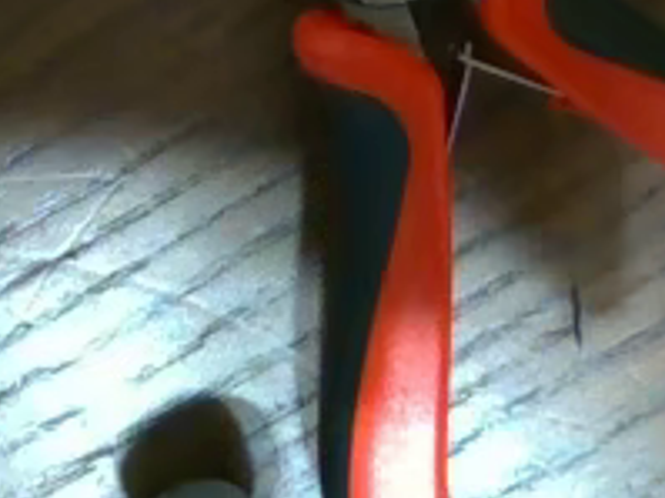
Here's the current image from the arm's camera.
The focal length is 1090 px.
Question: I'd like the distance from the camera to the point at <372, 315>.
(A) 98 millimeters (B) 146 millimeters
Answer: A

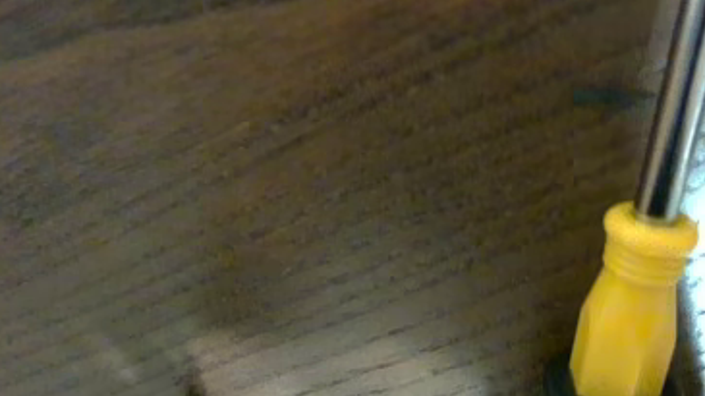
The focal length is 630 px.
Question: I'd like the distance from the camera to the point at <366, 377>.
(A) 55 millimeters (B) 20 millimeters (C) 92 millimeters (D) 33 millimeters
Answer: C

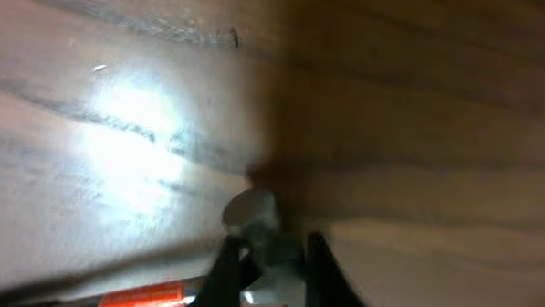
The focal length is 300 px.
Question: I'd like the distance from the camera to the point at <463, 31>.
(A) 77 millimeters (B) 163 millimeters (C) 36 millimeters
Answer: A

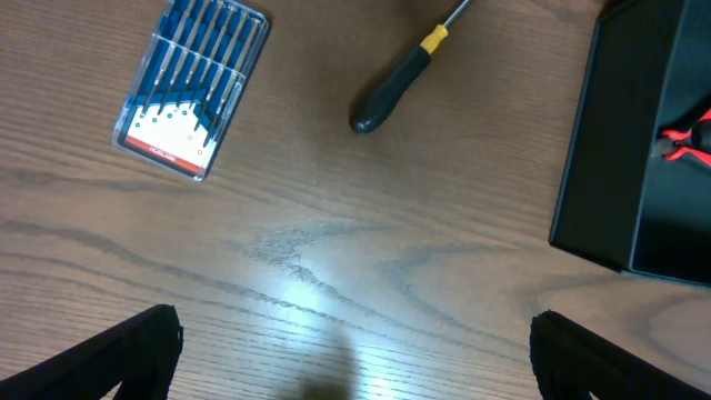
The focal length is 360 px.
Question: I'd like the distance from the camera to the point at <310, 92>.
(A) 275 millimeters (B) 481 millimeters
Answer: A

